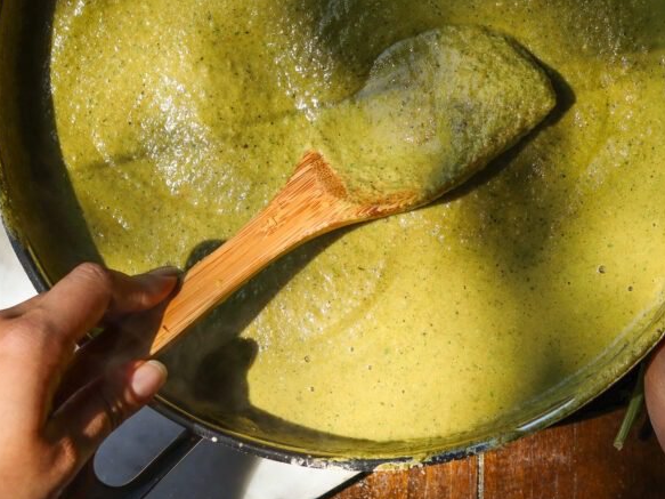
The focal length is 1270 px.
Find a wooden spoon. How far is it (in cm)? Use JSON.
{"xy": [381, 152], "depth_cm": 49.7}
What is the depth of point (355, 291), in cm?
51.9
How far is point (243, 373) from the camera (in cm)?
52.3
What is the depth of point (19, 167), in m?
0.510
